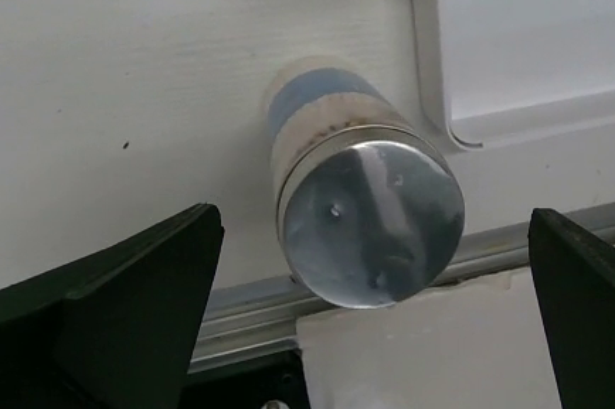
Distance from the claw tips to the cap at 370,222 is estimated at 1.7 cm.
